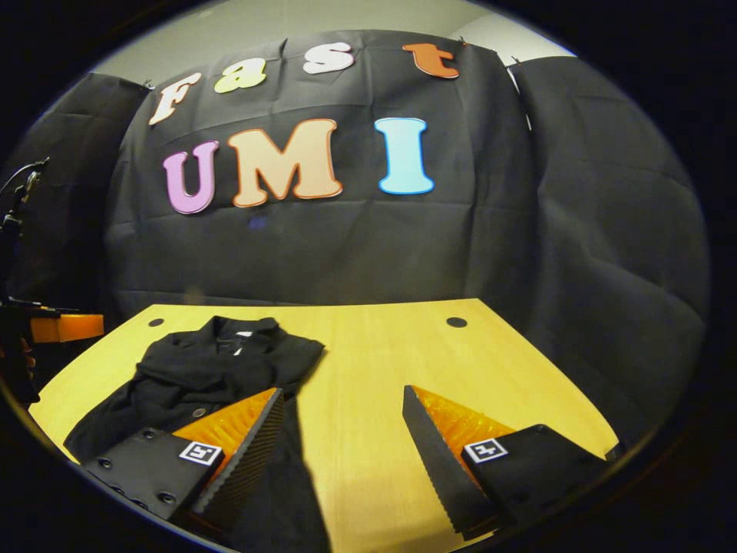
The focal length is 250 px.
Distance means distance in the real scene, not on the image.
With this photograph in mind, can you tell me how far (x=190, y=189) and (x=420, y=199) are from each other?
82.6 centimetres

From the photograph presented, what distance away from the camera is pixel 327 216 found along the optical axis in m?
0.774

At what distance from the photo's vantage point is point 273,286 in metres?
0.837

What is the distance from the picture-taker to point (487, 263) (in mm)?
809

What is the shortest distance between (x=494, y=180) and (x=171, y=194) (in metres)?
1.181

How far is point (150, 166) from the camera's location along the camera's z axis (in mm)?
674

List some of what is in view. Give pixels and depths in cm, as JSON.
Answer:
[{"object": "garment", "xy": [199, 369], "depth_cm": 30.1}]

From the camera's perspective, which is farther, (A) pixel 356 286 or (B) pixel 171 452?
(A) pixel 356 286

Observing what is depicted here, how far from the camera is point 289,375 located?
38.8 cm

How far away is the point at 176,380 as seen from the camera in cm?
27.3

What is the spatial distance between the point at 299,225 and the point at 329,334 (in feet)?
1.413

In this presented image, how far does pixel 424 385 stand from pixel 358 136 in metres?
0.786

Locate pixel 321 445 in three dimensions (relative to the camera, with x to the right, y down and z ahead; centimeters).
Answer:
(-5.2, 23.7, 24.3)

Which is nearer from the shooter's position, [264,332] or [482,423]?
[482,423]

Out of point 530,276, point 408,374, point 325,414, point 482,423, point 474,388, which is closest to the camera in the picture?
point 482,423

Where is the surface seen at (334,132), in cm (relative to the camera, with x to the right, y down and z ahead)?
(-9.1, -53.1, 69.0)

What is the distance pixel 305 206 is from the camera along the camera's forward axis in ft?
2.508

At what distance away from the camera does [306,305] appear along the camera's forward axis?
0.854 metres
